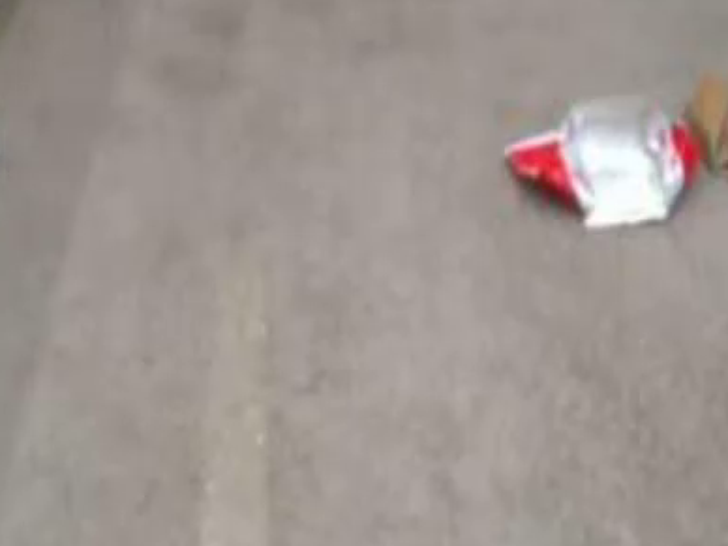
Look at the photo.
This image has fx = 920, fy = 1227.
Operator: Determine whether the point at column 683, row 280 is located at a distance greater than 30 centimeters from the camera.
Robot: yes
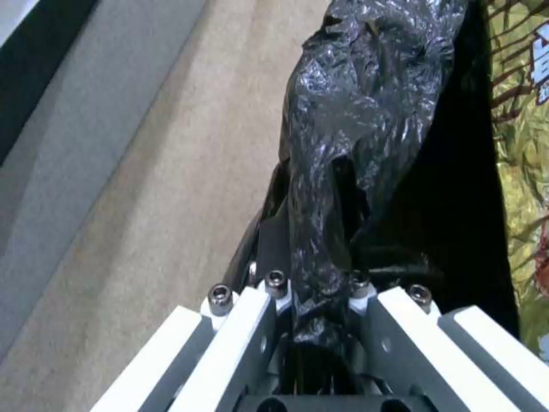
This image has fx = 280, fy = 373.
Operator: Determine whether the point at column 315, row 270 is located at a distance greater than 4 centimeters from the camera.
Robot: yes
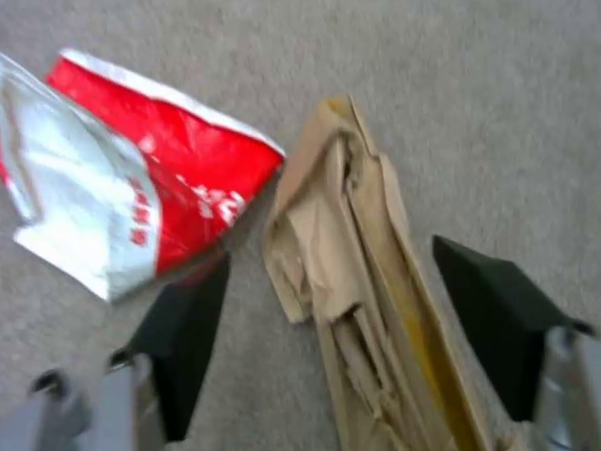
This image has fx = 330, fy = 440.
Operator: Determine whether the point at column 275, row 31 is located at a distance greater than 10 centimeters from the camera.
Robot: yes
